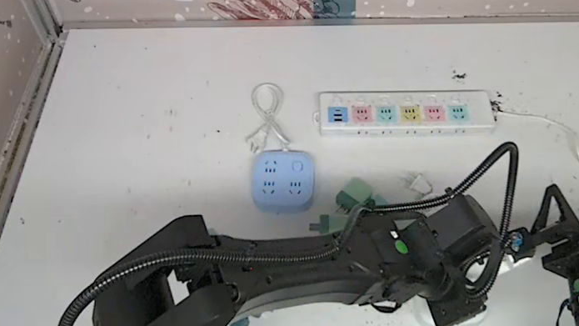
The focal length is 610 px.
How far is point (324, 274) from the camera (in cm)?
54.0
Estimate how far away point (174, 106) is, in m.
1.099
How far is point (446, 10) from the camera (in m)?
1.259
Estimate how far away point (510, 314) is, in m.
0.842
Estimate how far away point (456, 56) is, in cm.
118.7
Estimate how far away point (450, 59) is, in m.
1.172
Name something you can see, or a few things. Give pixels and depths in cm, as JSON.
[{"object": "blue square socket hub", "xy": [282, 179], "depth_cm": 97.5}, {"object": "white multicolour power strip", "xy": [340, 112], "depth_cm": 106.3}, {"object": "white blue hub cable", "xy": [267, 97], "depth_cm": 111.3}, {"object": "green plug adapter", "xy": [357, 191], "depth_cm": 97.9}]
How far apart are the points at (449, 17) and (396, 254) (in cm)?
75.4
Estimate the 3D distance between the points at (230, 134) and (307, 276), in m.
0.549
